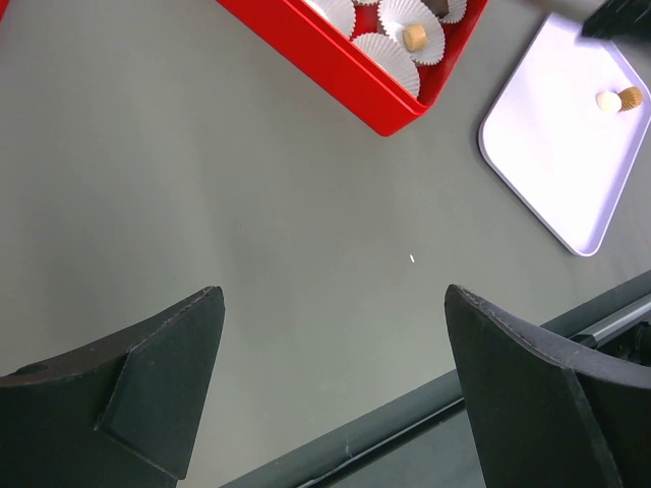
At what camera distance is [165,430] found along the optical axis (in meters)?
0.099

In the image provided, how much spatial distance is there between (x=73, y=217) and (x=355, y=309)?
0.755 ft

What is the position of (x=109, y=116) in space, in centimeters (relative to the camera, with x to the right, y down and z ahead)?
(-16.3, -9.5, 29.0)

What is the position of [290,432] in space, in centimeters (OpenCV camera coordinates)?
(-3.3, 15.2, 32.0)

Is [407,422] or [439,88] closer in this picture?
[439,88]

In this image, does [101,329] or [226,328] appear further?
[226,328]

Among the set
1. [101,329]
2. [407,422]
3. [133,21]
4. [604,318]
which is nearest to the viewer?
[101,329]

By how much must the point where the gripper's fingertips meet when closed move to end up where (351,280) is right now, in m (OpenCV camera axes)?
(0.018, 0.012, 0.207)

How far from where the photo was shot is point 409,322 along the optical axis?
0.376 m

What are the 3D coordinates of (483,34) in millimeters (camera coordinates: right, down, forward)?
(180, -248, 462)

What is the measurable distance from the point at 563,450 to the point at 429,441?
337mm

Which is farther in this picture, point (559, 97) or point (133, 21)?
point (559, 97)

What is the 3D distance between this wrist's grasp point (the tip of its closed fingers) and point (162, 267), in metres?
0.192

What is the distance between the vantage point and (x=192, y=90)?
31.7cm

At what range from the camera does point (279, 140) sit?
0.342 m

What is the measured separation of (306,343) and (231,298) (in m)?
0.074

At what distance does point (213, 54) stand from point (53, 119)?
13.0cm

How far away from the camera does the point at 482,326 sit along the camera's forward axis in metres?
0.110

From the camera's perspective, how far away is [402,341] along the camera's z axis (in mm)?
372

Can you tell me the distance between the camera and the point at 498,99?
0.445m

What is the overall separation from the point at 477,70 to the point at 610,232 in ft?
0.922

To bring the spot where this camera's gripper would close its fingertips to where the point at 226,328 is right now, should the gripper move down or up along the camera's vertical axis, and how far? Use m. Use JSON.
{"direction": "down", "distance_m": 0.046}

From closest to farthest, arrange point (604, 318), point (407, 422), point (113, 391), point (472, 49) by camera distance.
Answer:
point (113, 391)
point (407, 422)
point (472, 49)
point (604, 318)

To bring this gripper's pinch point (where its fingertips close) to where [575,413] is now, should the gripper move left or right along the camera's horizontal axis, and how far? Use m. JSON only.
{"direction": "right", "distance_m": 0.041}

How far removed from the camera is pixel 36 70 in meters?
0.274

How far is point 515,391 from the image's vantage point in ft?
0.297

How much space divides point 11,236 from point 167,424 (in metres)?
0.237
